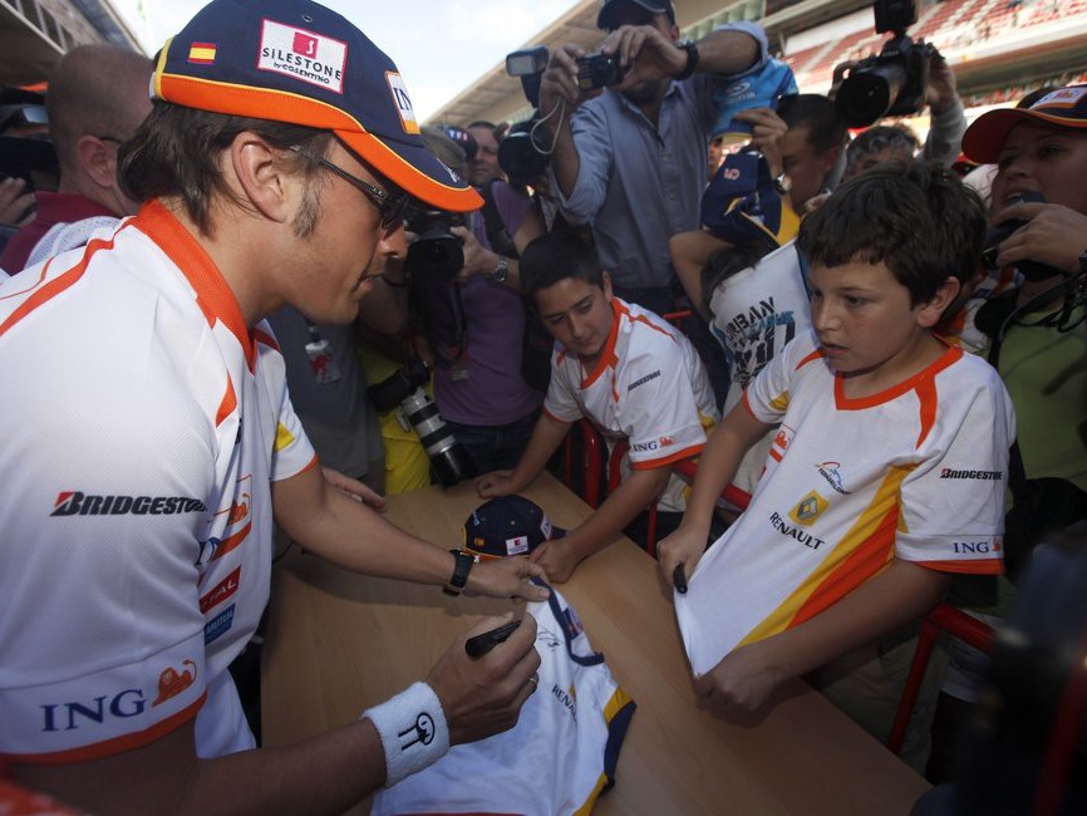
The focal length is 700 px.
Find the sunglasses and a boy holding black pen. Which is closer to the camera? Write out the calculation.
Sunglasses: at (373, 193), depth ~ 67.9 cm
Boy holding black pen: at (850, 462), depth ~ 81.7 cm
Compare the depths: 67.9 < 81.7
Closer: sunglasses
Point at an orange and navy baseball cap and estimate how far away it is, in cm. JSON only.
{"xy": [1054, 113], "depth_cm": 99.0}
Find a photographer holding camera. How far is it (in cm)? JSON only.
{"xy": [472, 327], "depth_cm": 150.2}
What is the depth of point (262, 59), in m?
0.623
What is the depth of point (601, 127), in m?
1.512
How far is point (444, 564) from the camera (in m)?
0.924
